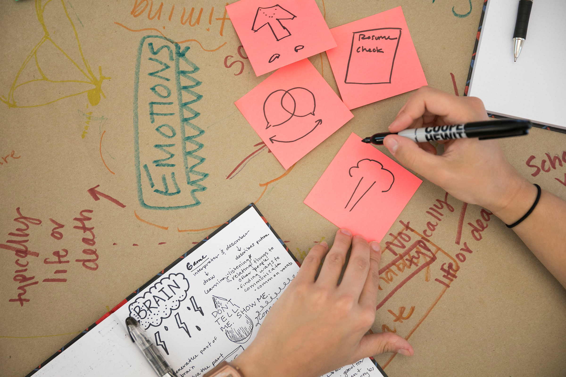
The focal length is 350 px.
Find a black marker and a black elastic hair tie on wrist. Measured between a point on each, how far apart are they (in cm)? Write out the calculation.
Black marker: pixel (462, 131), depth ≈ 27.0 cm
Black elastic hair tie on wrist: pixel (529, 211), depth ≈ 31.0 cm
Gap across the image ≈ 10.2 cm
Depth gap = 31.0 − 27.0 = 4.0 cm
Distance = √(gap across the image² + depth gap²) = √(10.2² + 4.0²) = 11.0 cm
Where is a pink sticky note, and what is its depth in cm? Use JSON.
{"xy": [293, 111], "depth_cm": 33.0}
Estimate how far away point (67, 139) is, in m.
0.32
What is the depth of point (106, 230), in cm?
31.8
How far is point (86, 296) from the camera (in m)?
0.31
